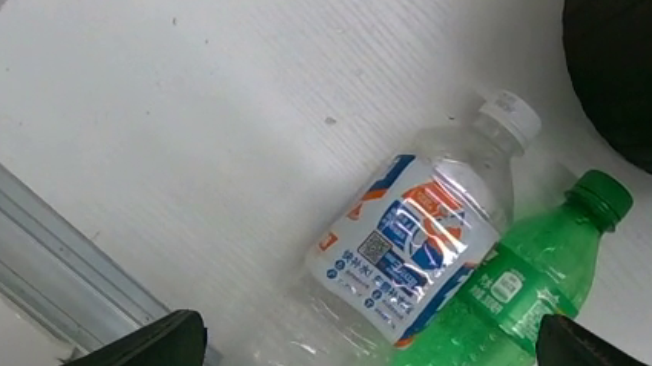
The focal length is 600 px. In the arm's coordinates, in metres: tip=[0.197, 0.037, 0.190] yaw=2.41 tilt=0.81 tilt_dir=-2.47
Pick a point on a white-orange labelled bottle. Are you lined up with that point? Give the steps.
White-orange labelled bottle: pixel (408, 245)
Going straight down, the gripper lands at: (332, 271)
Gap right in the picture ≈ 0.033 m
Gap up in the picture ≈ 0.011 m
Picture right, in the arm's axes = (cos(yaw), sin(yaw)) = (cos(2.41), sin(2.41)) = (-0.744, 0.668)
Picture up, in the arm's axes = (-sin(yaw), cos(yaw)) = (-0.668, -0.744)
Move = gap right · picture right + gap up · picture up = 0.033 · (-0.744, 0.668) + 0.011 · (-0.668, -0.744) = (-0.032, 0.014) m
New position = tip + move = (0.197, 0.037) + (-0.032, 0.014) = (0.165, 0.051) m
Length of the move = √((-0.032)² + 0.014²) = 0.035 m
Lined up (within 0.02 m)? 0.035 ≥ 0.02, so no
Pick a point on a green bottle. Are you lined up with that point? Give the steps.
Green bottle: pixel (500, 313)
Going straight down, the gripper lands at: (332, 271)
Gap right in the picture ≈ 0.079 m
Gap up in the picture ≈ -0.022 m
Picture right, in the arm's axes = (cos(yaw), sin(yaw)) = (cos(2.41), sin(2.41)) = (-0.744, 0.668)
Picture up, in the arm's axes = (-sin(yaw), cos(yaw)) = (-0.668, -0.744)
Move = gap right · picture right + gap up · picture up = 0.079 · (-0.744, 0.668) + (-0.022) · (-0.668, -0.744) = (-0.044, 0.069) m
New position = tip + move = (0.197, 0.037) + (-0.044, 0.069) = (0.153, 0.106) m
Length of the move = √((-0.044)² + 0.069²) = 0.082 m
Lined up (within 0.02 m)? 0.082 ≥ 0.02, so no
